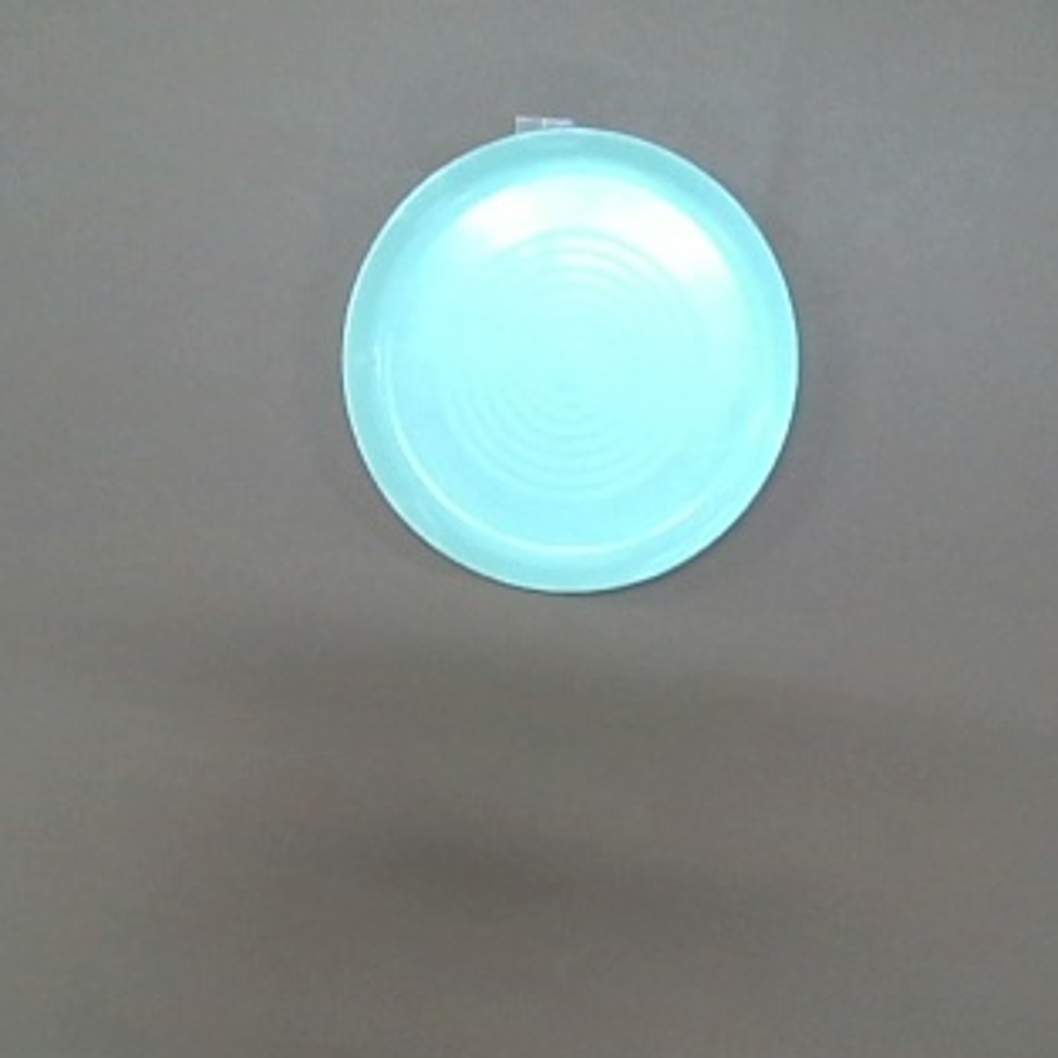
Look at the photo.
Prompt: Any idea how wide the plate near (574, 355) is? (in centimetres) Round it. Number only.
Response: 18

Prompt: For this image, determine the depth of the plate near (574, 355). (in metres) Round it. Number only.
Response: 0.54

